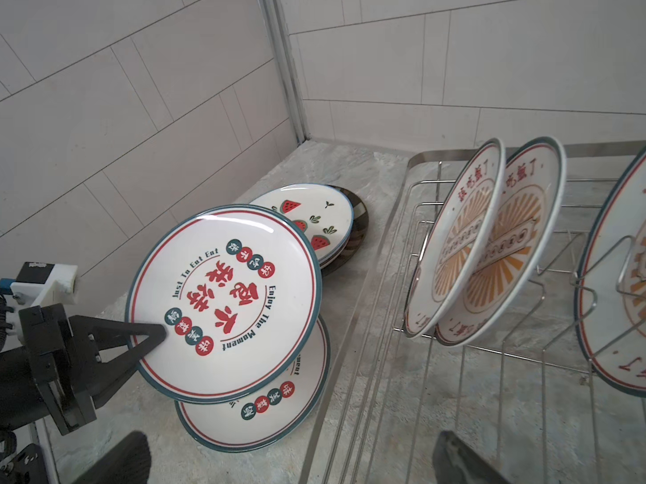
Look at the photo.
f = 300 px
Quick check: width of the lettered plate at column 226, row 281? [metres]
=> About 0.177 m
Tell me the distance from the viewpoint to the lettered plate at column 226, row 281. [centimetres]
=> About 31.9 cm
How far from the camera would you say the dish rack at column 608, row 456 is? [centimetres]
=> About 23.6 cm
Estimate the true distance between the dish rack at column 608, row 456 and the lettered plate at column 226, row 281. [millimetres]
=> About 354 mm
